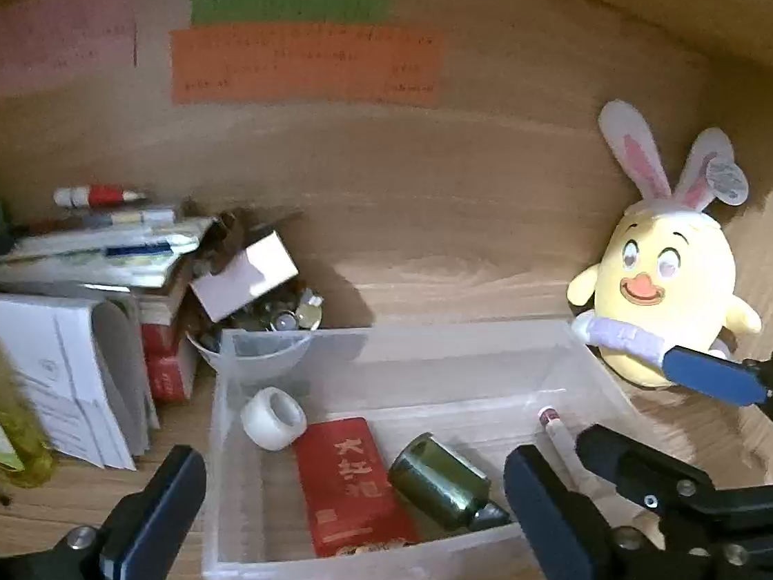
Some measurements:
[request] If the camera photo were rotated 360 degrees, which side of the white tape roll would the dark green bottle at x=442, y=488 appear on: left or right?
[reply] right
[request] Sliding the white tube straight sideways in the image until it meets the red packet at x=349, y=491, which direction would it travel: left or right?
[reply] left
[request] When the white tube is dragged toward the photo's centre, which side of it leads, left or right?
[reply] left
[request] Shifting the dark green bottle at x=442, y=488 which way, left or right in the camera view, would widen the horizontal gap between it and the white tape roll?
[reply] right
